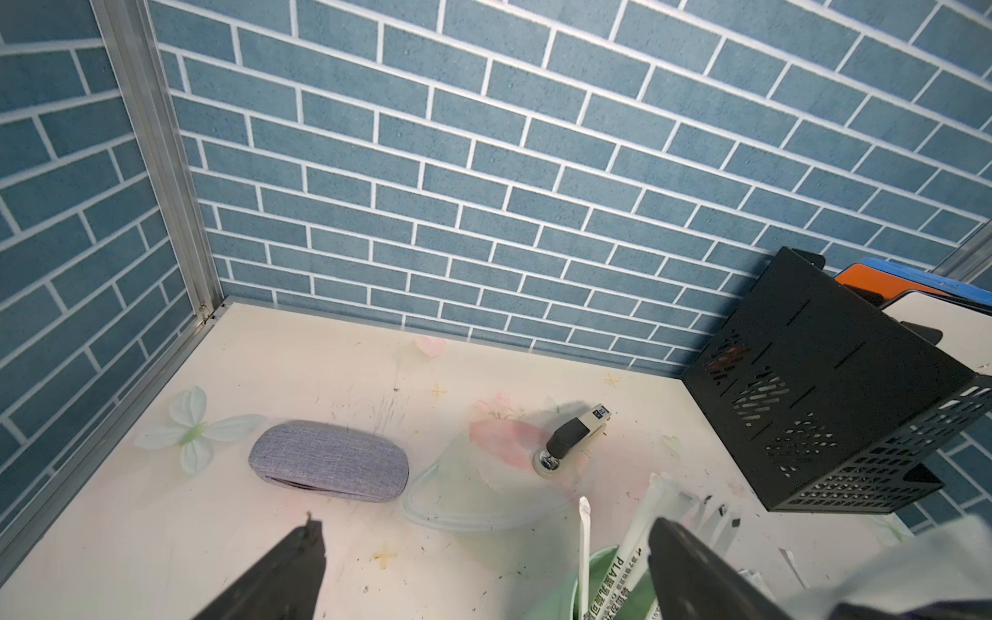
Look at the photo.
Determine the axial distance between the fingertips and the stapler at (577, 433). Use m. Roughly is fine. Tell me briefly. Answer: Around 0.28 m forward.
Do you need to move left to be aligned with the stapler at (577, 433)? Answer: No
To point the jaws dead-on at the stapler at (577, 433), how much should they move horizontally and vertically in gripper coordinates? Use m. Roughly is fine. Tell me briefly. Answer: It's 0.12 m right and 0.23 m down.
